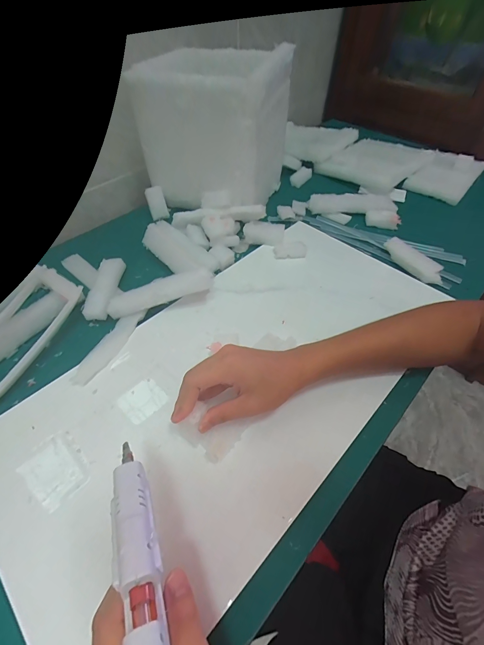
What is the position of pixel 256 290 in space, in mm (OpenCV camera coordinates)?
(23, -49, 477)

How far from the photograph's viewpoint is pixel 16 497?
298mm

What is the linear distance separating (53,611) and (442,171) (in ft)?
3.12

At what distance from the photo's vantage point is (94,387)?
1.217 feet

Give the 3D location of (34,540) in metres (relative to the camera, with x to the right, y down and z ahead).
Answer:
(-0.188, 0.197, 0.277)

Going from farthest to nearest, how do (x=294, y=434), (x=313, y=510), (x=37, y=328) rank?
(x=37, y=328) → (x=294, y=434) → (x=313, y=510)

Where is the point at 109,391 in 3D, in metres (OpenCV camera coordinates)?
(-0.160, 0.083, 0.371)

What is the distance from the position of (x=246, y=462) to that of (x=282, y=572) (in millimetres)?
94

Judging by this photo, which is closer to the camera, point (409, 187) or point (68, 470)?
point (68, 470)

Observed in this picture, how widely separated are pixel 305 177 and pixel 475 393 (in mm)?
1073

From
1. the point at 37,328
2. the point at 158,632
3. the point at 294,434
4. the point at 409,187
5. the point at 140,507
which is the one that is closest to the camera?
the point at 158,632

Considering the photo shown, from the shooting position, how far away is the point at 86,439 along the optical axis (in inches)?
13.12

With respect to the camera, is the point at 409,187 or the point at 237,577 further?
the point at 409,187

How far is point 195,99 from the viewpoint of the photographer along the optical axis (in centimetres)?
44.4

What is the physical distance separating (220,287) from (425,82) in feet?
3.49

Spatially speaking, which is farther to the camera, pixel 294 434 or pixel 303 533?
pixel 294 434

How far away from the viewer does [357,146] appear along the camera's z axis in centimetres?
74.6

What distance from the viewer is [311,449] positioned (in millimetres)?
330

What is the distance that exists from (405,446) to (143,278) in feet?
3.46

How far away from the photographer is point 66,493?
0.30 metres

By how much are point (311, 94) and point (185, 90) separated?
2.595ft

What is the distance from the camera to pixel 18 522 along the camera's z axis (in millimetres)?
285

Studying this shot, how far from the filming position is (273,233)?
546 millimetres
